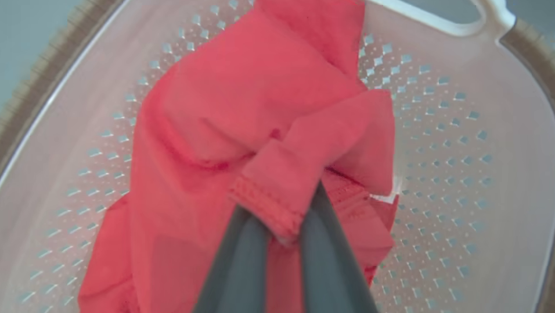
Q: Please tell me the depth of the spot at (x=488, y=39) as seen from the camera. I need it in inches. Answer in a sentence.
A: The camera is separated from the spot at (x=488, y=39) by 4.5 in.
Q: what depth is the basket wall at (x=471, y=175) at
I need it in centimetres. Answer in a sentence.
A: The distance between the lens and the basket wall at (x=471, y=175) is 15.0 cm.
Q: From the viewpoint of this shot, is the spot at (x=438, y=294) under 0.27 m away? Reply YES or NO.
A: YES.
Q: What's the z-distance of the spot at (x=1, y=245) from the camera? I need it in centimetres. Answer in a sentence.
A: Along the camera's viewing axis, the spot at (x=1, y=245) is 15.2 cm out.
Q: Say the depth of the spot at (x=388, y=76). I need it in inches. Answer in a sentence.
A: The z-distance from the camera to the spot at (x=388, y=76) is 6.7 in.
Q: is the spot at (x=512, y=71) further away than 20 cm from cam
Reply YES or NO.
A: NO.
